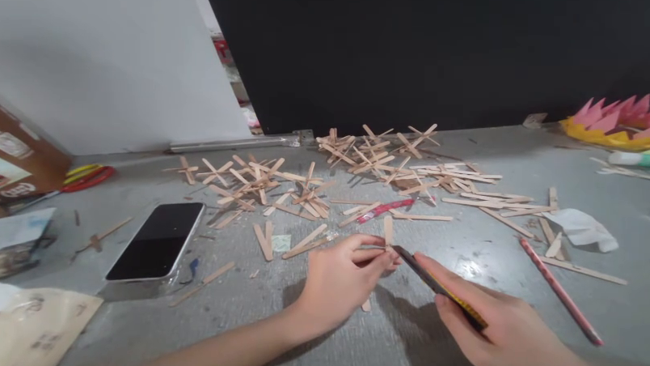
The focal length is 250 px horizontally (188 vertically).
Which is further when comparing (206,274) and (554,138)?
(554,138)

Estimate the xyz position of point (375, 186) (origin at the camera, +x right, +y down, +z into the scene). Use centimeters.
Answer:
(9.5, 1.1, 47.6)

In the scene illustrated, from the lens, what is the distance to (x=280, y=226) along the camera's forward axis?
1.339 ft

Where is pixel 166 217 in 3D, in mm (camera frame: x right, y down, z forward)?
(-241, 71, 396)

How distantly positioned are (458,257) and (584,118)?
543mm

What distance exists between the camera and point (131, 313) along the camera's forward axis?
1.019ft

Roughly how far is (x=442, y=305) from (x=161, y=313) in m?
0.33

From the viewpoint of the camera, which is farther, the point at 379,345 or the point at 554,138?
the point at 554,138

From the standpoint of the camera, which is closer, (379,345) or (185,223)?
(379,345)

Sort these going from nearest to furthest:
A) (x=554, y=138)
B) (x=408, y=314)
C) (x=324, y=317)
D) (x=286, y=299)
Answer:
(x=324, y=317) < (x=408, y=314) < (x=286, y=299) < (x=554, y=138)

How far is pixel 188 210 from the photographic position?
15.94 inches

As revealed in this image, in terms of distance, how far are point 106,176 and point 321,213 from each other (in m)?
0.50

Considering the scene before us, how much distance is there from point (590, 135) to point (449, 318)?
2.083 ft

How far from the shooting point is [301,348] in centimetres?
25.2

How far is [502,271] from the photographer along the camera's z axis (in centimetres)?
30.7

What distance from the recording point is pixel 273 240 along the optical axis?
1.262 feet

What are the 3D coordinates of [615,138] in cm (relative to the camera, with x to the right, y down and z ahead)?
(60.6, -12.1, 51.3)

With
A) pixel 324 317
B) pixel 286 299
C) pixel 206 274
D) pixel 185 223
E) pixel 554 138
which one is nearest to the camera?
pixel 324 317

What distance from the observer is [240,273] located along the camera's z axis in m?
0.34

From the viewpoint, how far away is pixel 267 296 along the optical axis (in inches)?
12.09

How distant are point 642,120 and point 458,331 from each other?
774 mm

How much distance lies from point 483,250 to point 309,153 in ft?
1.41

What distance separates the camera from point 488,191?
43.7cm
